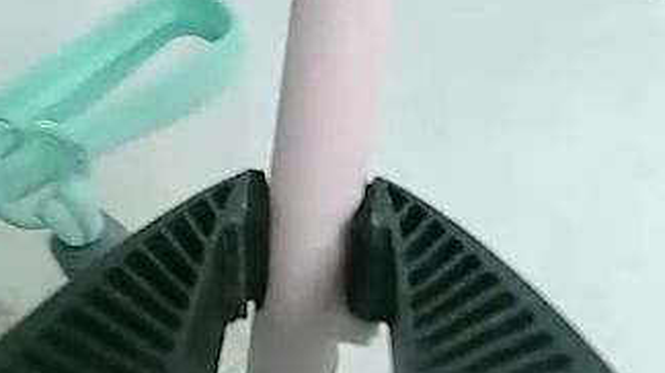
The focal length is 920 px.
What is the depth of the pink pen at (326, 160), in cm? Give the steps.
True size ~ 1.4 cm
Edges: (274, 154), (365, 165)
Size in pixels = sqrt((365 - 274)**2 + (165 - 154)**2) = 92 px
Depth = focal length * true size / size in pixels = 920 * 1.4 / 92 = 14.0 cm
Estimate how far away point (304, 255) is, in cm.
13.7
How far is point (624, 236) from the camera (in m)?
0.419
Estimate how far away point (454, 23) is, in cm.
48.6
